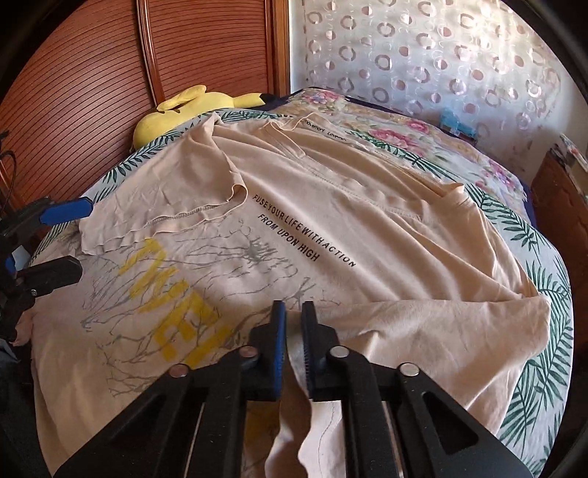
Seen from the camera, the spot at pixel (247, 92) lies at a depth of ninety-three centimetres.
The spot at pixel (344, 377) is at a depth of seven centimetres.
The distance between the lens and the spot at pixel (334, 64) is one hundred forty-four centimetres.
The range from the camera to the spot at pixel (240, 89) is eighty-eight centimetres.
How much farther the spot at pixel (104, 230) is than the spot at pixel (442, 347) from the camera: six centimetres.
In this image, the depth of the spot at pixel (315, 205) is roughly seventeen centimetres.
